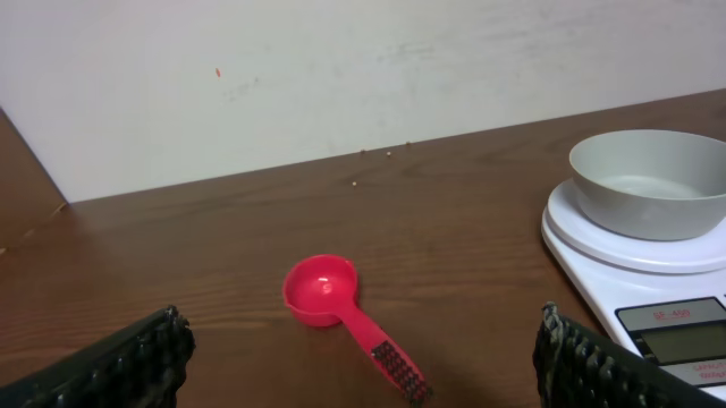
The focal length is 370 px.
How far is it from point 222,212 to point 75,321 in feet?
0.676

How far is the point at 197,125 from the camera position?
0.591 meters

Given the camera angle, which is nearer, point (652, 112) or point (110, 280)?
point (110, 280)

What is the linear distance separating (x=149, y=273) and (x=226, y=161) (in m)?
0.249

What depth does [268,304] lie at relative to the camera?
0.349m

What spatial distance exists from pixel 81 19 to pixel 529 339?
26.76 inches

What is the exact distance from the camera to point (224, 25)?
0.520 metres

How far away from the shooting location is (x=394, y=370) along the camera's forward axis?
256 mm

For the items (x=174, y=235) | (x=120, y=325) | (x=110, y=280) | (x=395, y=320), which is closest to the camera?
(x=395, y=320)

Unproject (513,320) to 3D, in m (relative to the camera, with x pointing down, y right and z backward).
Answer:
(0.089, 0.114, -0.283)

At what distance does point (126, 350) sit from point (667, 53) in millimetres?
744

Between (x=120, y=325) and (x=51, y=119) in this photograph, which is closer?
(x=120, y=325)

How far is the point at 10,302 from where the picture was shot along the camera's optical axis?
0.430 m

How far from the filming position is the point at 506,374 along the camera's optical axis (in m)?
0.248

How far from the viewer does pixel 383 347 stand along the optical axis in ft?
0.875

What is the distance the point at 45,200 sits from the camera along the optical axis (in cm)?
62.4

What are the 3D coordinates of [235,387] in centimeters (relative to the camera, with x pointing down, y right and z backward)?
(13.9, -9.9, -27.8)
